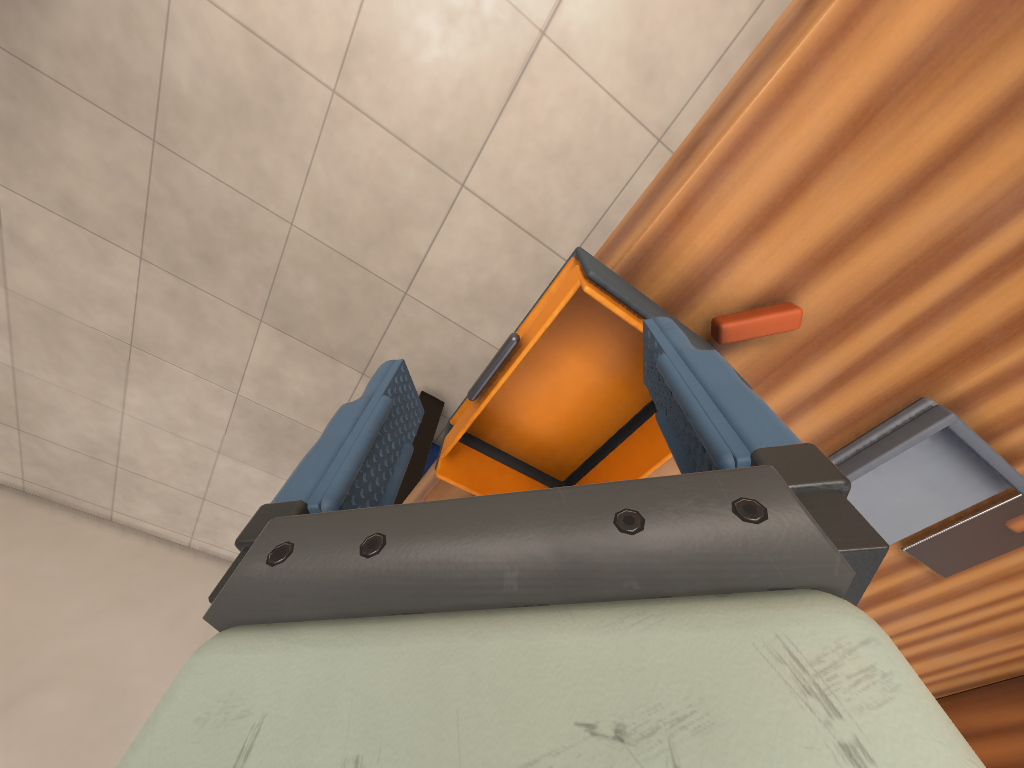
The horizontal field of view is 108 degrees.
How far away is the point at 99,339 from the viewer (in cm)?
107.0

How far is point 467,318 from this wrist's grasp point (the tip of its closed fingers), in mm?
872

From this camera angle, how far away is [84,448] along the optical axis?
130.9 centimetres

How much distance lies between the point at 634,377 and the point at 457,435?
117 millimetres

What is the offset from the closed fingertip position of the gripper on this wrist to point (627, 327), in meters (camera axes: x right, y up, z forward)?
(0.063, 0.027, 0.065)

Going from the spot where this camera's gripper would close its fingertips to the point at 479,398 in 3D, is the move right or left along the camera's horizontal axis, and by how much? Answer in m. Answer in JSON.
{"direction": "left", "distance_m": 0.024}

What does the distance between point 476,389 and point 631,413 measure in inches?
4.37

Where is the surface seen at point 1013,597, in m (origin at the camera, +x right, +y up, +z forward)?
(0.501, -0.213, 0.370)

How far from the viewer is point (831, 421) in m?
0.26

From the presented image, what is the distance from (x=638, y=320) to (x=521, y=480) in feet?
0.47

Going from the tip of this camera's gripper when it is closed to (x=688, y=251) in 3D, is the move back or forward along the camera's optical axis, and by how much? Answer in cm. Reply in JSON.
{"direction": "forward", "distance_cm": 5.0}

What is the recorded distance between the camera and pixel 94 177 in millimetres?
843

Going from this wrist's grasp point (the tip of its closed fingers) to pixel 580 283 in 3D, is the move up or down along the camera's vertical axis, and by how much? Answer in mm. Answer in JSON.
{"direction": "up", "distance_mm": 39}

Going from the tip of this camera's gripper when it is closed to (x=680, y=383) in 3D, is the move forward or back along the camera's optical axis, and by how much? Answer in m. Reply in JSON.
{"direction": "back", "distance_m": 0.050}

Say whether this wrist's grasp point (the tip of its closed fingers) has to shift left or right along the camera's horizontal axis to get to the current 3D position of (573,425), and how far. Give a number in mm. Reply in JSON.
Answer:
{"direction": "right", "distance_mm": 38}

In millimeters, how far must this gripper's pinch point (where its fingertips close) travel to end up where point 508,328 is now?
870

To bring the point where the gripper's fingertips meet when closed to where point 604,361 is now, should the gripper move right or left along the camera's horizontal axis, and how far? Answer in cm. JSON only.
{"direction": "right", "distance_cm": 5.3}

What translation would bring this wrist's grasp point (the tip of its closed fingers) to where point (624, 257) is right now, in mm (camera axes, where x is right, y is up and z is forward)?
(58, 64, 53)

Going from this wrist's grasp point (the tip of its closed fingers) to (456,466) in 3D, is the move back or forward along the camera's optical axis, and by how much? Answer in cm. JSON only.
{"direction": "forward", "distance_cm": 8.0}

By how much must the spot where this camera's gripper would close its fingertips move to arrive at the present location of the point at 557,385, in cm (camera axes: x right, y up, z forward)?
(2.5, -0.7, 8.9)
